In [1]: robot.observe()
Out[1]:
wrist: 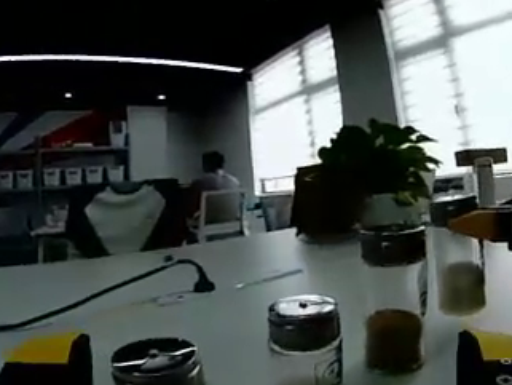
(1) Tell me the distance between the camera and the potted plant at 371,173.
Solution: 38.6 in
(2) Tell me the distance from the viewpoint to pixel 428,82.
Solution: 93.5 in
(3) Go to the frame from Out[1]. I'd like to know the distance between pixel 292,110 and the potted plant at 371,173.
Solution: 119.7 in
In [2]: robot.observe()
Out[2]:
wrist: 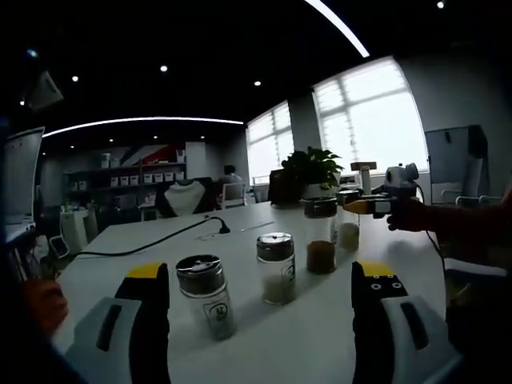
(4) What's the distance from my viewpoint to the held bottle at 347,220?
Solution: 12.0 in
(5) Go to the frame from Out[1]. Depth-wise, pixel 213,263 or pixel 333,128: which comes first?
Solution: pixel 213,263
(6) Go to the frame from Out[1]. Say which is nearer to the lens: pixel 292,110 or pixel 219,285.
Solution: pixel 219,285
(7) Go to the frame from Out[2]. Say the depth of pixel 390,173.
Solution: 11.3 in
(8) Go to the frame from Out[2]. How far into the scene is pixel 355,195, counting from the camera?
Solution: 12.4 in
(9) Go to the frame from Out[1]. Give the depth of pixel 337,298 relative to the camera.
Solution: 18.2 in
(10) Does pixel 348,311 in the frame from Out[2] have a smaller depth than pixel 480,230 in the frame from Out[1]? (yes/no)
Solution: yes
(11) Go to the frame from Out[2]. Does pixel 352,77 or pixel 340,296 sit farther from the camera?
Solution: pixel 352,77
